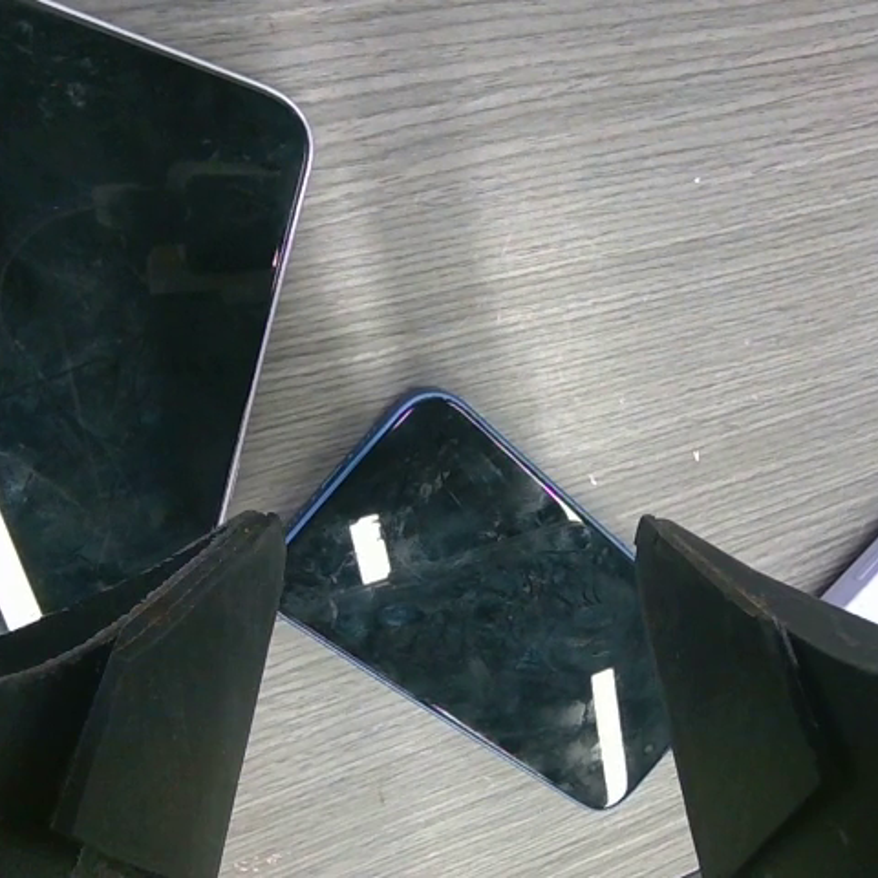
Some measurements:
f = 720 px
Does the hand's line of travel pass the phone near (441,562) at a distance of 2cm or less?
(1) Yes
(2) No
(2)
